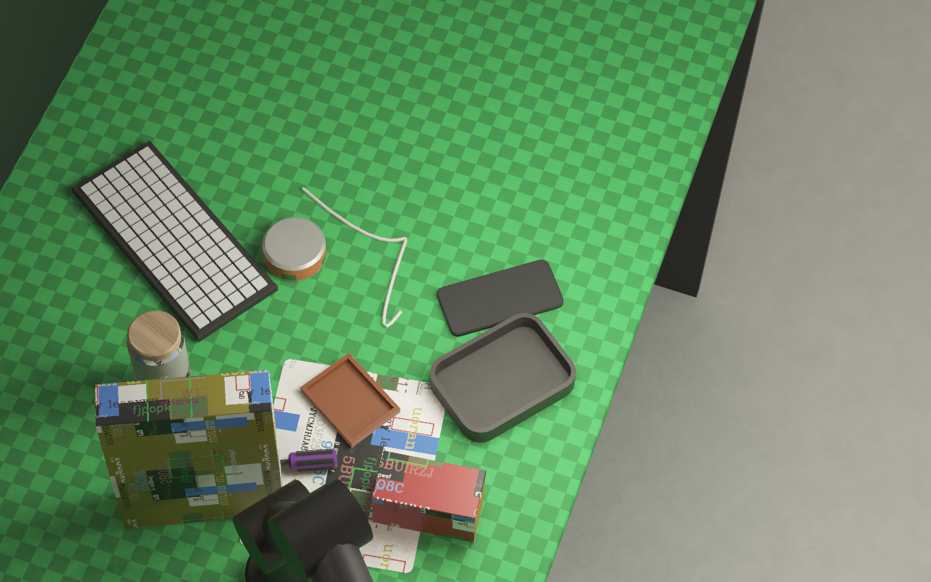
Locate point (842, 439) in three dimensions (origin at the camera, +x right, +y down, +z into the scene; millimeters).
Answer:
(665, 262, 3742)

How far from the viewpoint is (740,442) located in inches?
147.04

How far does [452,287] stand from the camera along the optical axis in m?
2.851

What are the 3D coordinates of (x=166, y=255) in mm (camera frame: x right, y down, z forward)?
(-403, -47, 2856)

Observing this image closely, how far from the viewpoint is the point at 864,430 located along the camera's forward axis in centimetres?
375.2

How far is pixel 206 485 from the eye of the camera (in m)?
2.588

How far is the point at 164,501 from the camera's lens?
2.614m

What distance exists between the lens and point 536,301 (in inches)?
111.90

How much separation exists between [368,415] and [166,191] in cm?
43.9

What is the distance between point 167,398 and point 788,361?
165.7cm

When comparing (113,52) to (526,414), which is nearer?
(526,414)

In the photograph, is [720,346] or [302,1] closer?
[302,1]

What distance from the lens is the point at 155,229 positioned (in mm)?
2877

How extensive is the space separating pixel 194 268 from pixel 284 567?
0.505 meters

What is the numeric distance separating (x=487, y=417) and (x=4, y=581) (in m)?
0.645

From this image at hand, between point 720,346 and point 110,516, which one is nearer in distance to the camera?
point 110,516

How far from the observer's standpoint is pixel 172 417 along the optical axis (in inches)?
95.74
